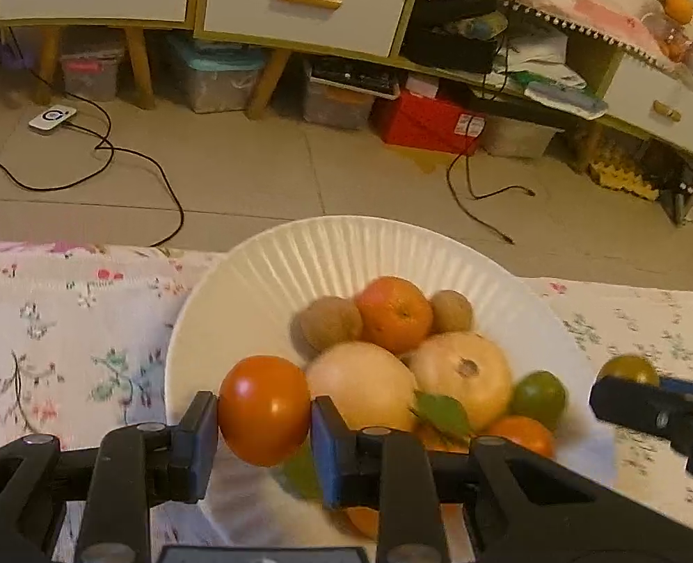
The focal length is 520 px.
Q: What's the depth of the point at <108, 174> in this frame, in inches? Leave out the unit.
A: 31.1
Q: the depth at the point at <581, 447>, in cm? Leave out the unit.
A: 22.5
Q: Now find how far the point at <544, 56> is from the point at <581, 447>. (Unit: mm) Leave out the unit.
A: 1052
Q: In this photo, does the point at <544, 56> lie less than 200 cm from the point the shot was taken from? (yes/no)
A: Yes
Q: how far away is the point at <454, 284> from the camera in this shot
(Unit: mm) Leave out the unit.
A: 281
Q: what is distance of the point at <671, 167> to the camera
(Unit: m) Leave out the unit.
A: 1.372
